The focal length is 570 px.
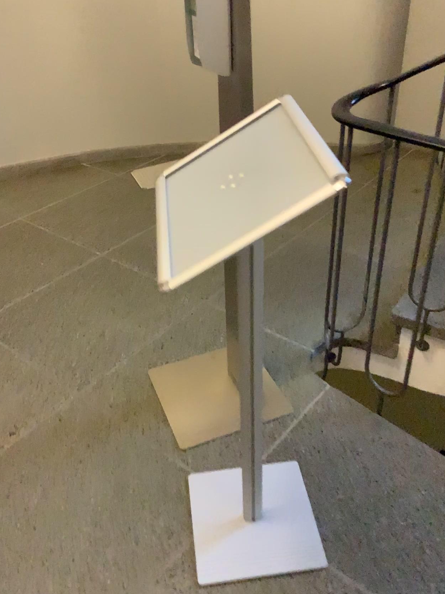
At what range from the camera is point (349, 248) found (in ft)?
7.38

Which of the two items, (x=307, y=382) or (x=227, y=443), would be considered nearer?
(x=227, y=443)

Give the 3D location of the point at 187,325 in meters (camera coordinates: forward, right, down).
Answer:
(2.27, -0.14, 0.12)

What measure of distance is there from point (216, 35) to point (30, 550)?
54.3 inches

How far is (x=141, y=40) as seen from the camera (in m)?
3.42

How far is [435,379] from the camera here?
213 cm

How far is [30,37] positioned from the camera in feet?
10.7

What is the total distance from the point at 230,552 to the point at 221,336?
0.90 m

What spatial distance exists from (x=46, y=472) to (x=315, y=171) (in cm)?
130

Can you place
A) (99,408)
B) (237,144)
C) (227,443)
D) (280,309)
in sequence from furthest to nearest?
(280,309) > (99,408) > (227,443) > (237,144)

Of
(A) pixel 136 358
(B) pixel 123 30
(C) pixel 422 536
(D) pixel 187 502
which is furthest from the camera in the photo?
(B) pixel 123 30

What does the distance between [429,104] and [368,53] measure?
0.64 metres

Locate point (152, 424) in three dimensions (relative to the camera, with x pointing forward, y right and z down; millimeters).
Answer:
(1846, -227, 415)

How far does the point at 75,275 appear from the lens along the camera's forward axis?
2609mm

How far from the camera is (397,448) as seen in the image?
1736 mm

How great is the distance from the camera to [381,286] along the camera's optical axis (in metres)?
1.95

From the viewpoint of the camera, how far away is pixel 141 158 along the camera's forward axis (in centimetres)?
377

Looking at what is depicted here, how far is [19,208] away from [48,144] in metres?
0.63

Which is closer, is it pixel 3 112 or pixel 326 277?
pixel 326 277

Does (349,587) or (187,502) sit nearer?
(349,587)

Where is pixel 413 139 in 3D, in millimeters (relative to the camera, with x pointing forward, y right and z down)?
(1434, 486, -400)

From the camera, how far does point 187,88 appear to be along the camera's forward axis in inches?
143

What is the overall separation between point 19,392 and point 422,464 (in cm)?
135
